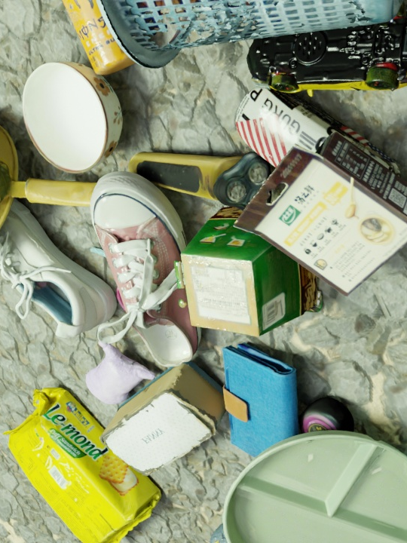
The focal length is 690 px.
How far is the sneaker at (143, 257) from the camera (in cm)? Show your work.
Edges: (136, 173), (157, 363)
Real size across the view ≈ 20.3 cm
Size in pixels = √((157 - 136)² + (363 - 173)²) = 191 px
Distance = focal length · real size / size in pixels = 690 · 20.3 / 191 = 73.3 cm
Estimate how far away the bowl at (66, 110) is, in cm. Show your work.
Edges: (72, 62), (72, 173)
Real size across the view ≈ 11.7 cm
Size in pixels = 173 - 62 = 111 px
Distance = focal length · real size / size in pixels = 690 · 11.7 / 111 = 72.7 cm
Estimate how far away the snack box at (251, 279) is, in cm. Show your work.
Edges: (182, 278), (317, 278)
Real size across the view ≈ 13.2 cm
Size in pixels = 317 - 182 = 135 px
Distance = focal length · real size / size in pixels = 690 · 13.2 / 135 = 67.5 cm
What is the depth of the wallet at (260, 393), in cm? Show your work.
Edges: (247, 343), (254, 456)
Real size across the view ≈ 12.7 cm
Size in pixels = √((254 - 247)² + (456 - 343)²) = 113 px
Distance = focal length · real size / size in pixels = 690 · 12.7 / 113 = 77.5 cm
